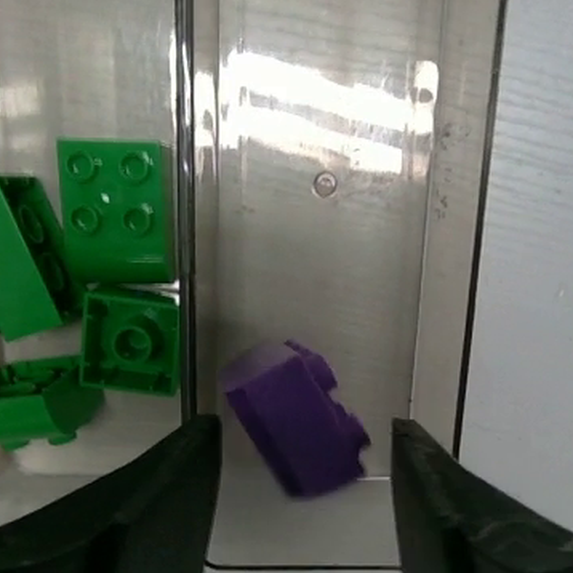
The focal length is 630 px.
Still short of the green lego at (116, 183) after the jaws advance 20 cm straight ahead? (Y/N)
N
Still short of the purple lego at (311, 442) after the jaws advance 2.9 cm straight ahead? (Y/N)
N
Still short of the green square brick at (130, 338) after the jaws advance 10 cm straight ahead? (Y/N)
N
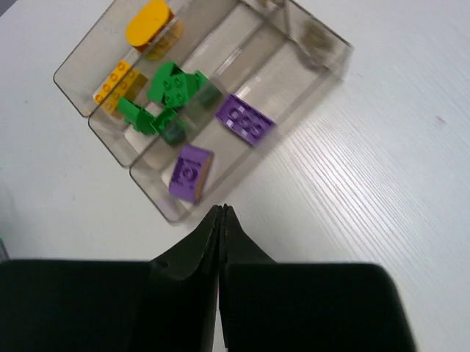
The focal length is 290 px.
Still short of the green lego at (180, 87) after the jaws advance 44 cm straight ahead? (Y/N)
N
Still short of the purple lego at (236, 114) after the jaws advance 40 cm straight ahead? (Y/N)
N
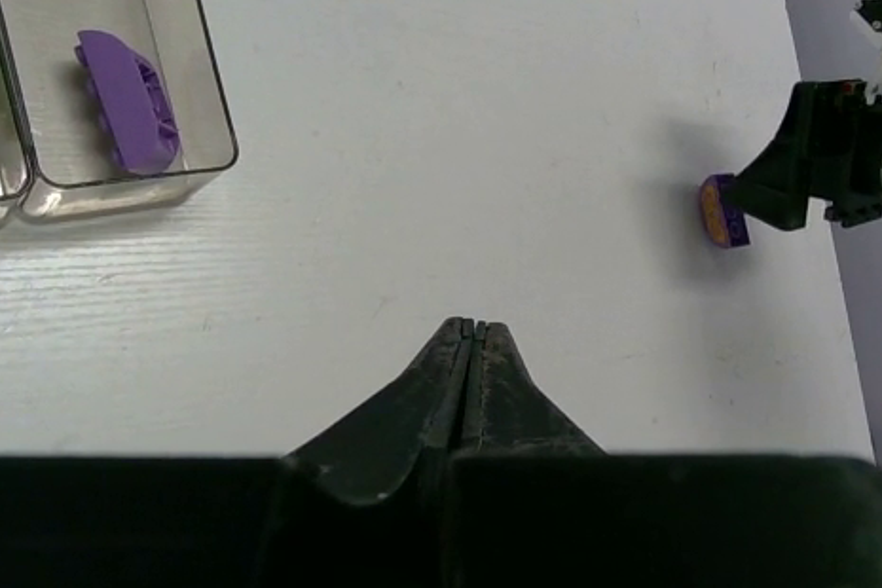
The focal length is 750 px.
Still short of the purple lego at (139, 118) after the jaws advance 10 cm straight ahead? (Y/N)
Y
